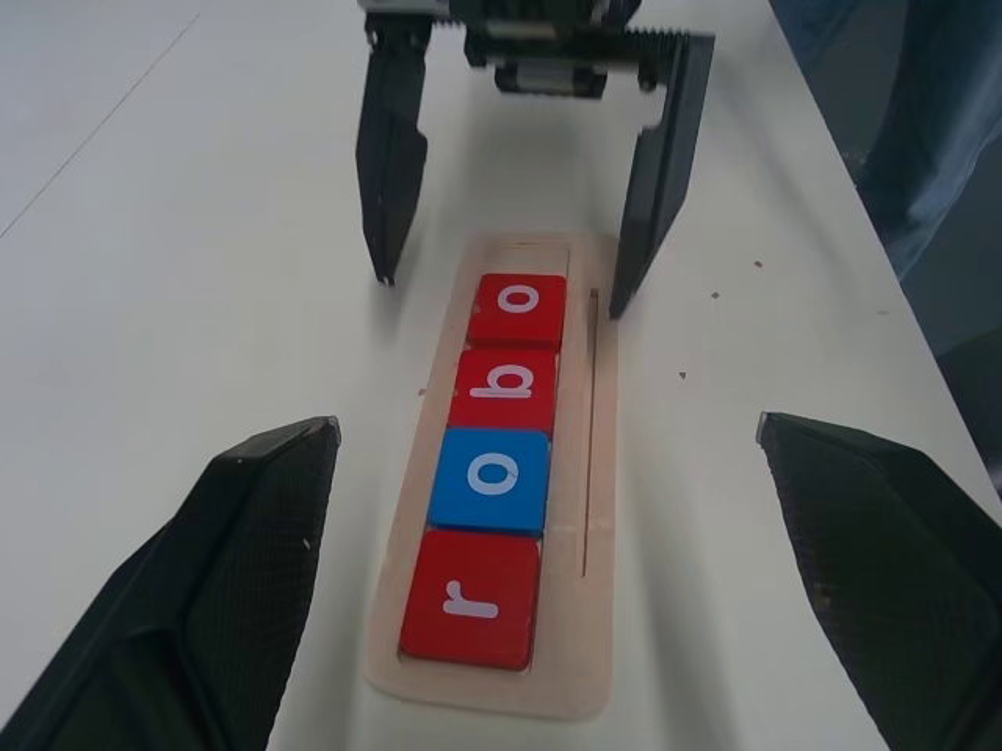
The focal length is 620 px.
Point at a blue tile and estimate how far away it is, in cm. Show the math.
Pixel: (492, 477)
Endpoints: (437, 474), (546, 484)
Size in the image = √((546 - 437)² + (484 - 474)²) = 109 px
Physical size ≈ 2.8 cm
Distance from the camera = focal length × physical size / size in the image = 620 × 2.8 / 109 = 15.9 cm
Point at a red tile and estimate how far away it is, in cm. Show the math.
Pixel: (472, 603)
Endpoints: (464, 662), (478, 533)
Size in the image = √((478 - 464)² + (662 - 533)²) = 130 px
Physical size ≈ 2.8 cm
Distance from the camera = focal length × physical size / size in the image = 620 × 2.8 / 130 = 13.4 cm
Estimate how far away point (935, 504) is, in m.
0.067
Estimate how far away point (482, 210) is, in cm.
25.0
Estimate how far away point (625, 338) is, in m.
0.208
